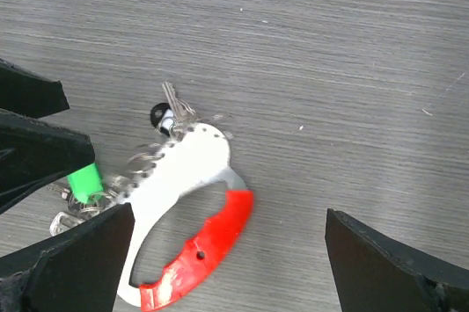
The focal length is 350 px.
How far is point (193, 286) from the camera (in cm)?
24.7
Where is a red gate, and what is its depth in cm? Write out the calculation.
Location: (210, 243)
Endpoints: (185, 240), (216, 268)
Apparent span = sqrt((216 - 185)^2 + (268 - 240)^2) = 42 px
Real span ≈ 2.9 cm
Distance = focal length * real span / apparent span = 350 * 2.9 / 42 = 24.2 cm
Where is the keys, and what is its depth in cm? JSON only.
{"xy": [171, 111], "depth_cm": 26.9}
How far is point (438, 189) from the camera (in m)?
0.253
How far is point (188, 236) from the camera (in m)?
0.258
